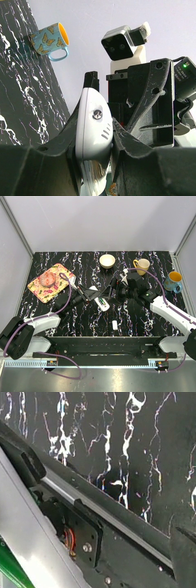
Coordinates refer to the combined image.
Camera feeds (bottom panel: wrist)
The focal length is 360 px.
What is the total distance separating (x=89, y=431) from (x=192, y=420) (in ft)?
0.54

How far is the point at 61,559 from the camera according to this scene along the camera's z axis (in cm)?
14.2

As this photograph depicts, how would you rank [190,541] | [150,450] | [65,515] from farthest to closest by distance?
[65,515]
[150,450]
[190,541]

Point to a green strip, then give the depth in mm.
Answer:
(10, 567), 148 mm

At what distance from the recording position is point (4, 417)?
67.5cm

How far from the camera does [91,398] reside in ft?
1.48

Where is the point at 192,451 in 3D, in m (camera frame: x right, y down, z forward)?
(0.089, -0.037, 0.348)

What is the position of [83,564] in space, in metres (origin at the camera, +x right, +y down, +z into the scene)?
(-0.023, 0.115, 0.549)

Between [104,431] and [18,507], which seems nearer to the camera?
[18,507]

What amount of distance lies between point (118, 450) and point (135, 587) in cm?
17.6

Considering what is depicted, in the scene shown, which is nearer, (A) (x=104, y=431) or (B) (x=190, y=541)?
(B) (x=190, y=541)

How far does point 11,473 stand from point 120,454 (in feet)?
0.99

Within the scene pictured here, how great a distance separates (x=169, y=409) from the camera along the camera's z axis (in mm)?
358

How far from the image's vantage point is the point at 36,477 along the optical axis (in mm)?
133

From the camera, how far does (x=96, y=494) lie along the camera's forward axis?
1.618ft

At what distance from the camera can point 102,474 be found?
1.537 ft

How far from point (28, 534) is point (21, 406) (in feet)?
1.66

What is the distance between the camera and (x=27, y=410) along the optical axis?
592 millimetres
